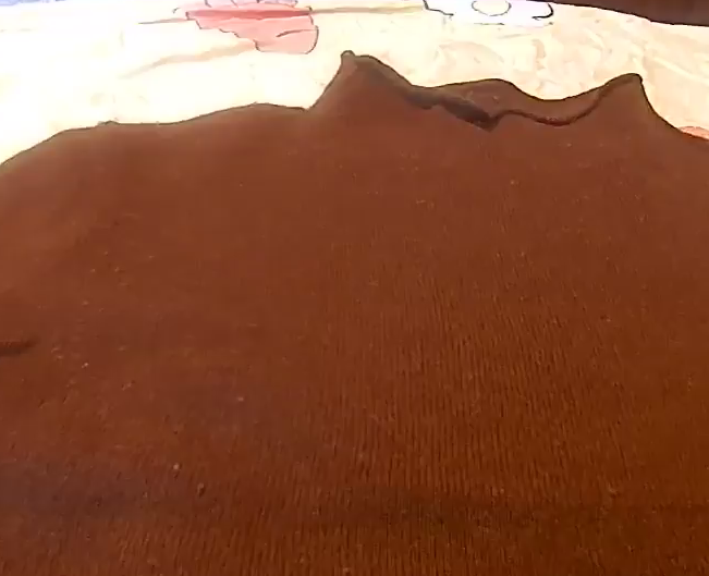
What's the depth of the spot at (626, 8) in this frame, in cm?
234.8 cm
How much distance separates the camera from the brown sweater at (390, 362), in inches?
7.8 in
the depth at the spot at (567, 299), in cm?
22.9 cm
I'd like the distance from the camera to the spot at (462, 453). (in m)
0.170 m
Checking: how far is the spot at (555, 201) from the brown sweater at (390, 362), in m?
0.121 m
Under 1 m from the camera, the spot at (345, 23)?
Yes
